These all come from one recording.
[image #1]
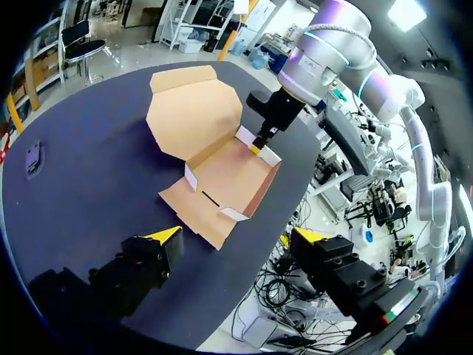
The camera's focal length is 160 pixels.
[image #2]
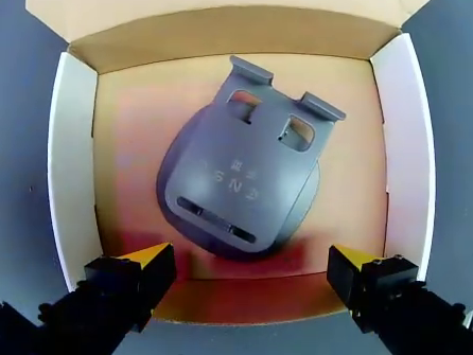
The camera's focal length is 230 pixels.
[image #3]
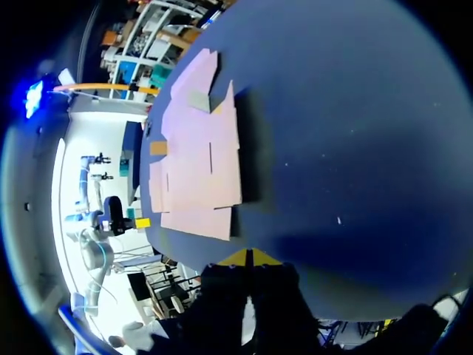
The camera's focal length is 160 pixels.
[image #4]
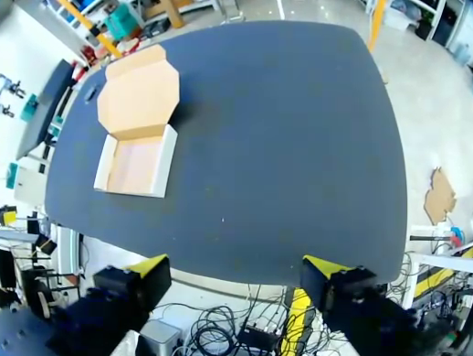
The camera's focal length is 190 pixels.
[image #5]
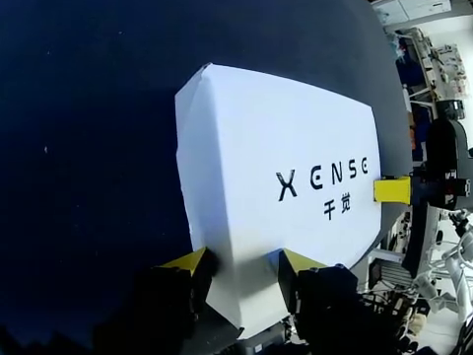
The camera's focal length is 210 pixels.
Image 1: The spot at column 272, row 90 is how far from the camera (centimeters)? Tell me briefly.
The camera is 285 cm from the spot at column 272, row 90.

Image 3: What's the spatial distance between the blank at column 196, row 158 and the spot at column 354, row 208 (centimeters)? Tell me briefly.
Roughly 22 cm in a straight line.

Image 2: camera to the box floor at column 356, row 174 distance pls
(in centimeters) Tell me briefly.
Somewhere near 12 cm.

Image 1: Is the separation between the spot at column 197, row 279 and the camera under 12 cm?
nope

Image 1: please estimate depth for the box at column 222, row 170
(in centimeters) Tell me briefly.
It's 34 cm away.

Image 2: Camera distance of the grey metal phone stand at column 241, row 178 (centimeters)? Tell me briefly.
Looks like 10 cm.

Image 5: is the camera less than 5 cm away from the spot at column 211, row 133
nope

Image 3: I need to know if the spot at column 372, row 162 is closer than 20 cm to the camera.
yep

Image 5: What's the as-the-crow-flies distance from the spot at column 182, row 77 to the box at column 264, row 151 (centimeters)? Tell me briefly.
About 7 cm.

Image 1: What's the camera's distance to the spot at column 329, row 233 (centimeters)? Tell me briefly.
Depth: 160 cm.

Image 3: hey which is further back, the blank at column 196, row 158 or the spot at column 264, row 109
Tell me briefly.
Looks like the blank at column 196, row 158.

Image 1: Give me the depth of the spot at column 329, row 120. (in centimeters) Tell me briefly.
Depth: 110 cm.

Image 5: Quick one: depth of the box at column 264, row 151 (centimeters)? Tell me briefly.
I'd estimate 10 cm.

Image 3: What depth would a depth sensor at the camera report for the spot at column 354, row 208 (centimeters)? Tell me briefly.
The camera is 9 cm from the spot at column 354, row 208.

